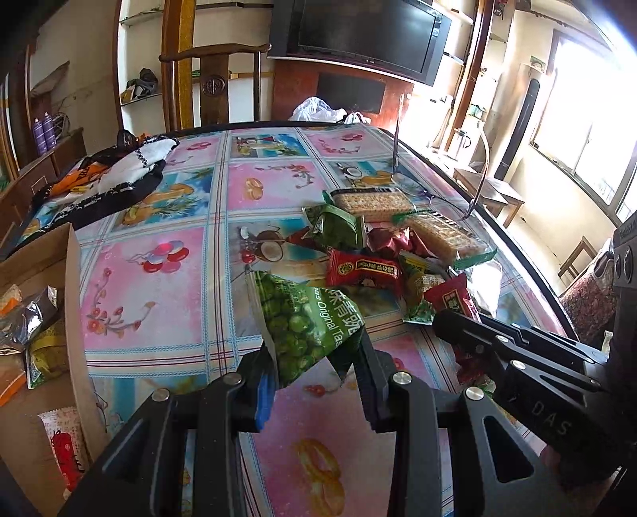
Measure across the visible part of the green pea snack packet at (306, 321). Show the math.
Real size ≈ 4.1 cm
Endpoints: (261, 331), (358, 310)
Size in the image = √((358 − 261)² + (331 − 310)²) = 99 px
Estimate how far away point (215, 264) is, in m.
0.194
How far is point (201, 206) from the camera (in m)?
0.246
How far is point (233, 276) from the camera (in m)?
0.187
